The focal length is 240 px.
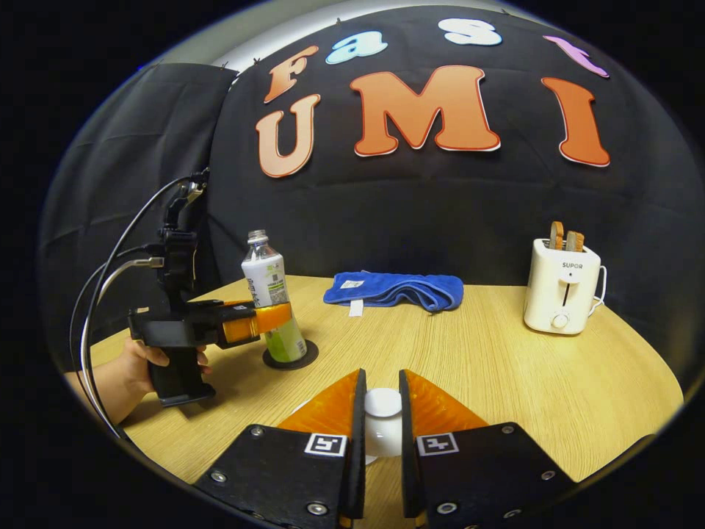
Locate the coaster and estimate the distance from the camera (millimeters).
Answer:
[289,361], 333 millimeters

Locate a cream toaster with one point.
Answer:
(563, 286)

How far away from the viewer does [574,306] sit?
24.2cm

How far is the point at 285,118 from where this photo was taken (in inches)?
26.12

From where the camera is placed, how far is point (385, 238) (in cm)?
63.7

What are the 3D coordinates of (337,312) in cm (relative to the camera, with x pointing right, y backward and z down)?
(-3.6, -52.2, 12.4)

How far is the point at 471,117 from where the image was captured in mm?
401

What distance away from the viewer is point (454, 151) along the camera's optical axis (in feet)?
1.52

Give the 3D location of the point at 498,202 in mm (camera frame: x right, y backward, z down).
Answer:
(337, -454, -171)

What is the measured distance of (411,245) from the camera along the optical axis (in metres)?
0.61

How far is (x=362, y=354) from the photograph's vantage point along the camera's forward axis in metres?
0.35

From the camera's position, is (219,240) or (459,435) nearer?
(459,435)

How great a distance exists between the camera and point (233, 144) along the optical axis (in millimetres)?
829

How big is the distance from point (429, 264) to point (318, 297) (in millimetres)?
315

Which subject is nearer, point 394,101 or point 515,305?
point 515,305

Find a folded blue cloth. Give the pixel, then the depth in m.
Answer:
[392,288], 0.538 m

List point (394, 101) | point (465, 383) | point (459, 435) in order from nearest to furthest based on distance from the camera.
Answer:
point (459, 435)
point (465, 383)
point (394, 101)

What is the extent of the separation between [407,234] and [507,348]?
409mm

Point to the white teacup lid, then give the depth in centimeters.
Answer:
[382, 404], 10.8 centimeters

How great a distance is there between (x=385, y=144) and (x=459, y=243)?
1.169 feet

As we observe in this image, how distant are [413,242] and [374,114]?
0.43 metres
